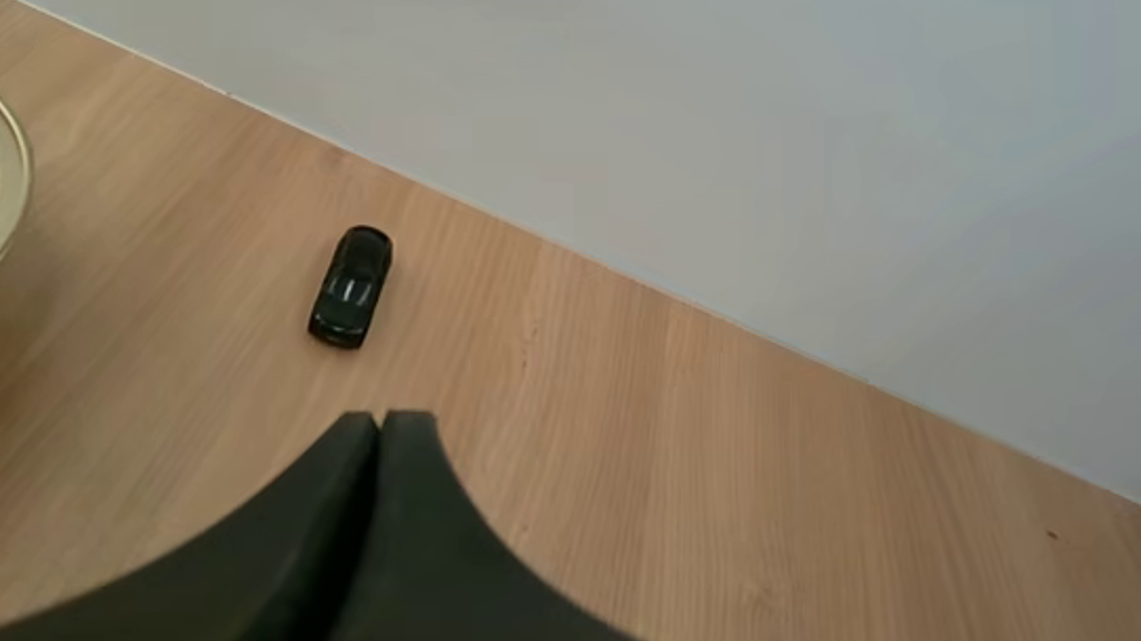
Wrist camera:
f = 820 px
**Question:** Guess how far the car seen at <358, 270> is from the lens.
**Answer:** ~39 centimetres

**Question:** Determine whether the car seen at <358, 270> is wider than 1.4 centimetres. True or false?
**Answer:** true

